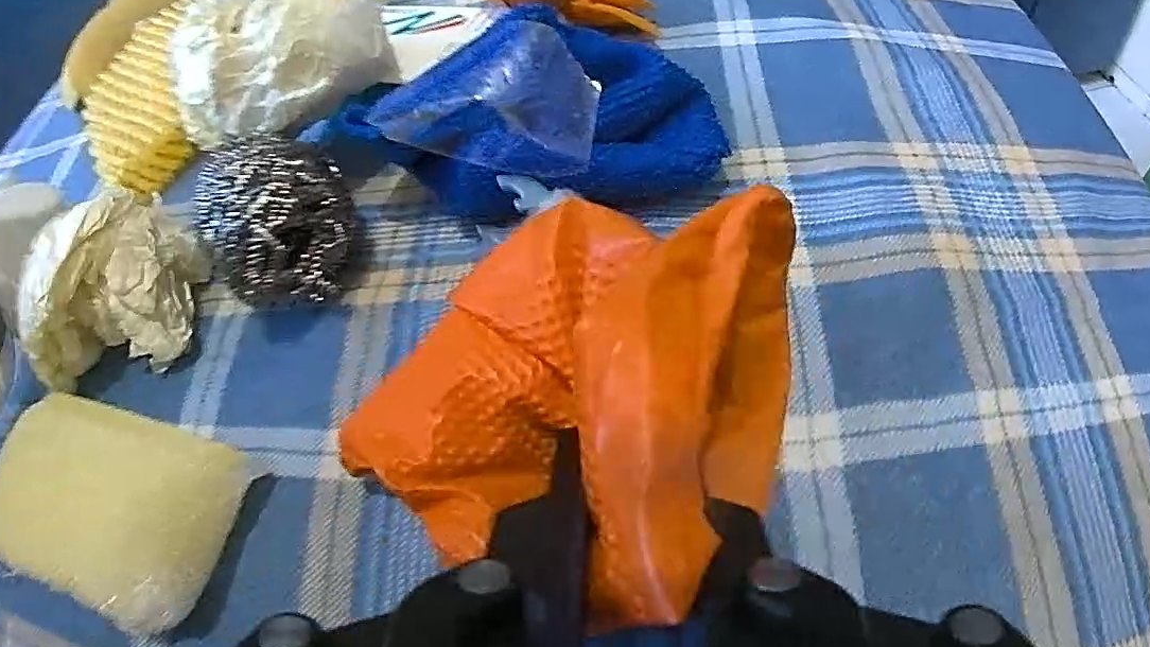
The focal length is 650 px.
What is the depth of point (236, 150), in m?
0.147
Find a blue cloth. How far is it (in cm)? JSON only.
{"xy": [659, 115], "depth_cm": 17.1}
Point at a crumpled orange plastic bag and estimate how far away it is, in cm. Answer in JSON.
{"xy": [619, 347], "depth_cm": 9.6}
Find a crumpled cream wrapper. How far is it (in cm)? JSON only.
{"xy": [109, 281], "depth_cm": 13.6}
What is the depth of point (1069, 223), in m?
0.167
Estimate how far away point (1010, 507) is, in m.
0.120
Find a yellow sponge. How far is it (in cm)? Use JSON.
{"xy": [109, 517], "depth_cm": 10.3}
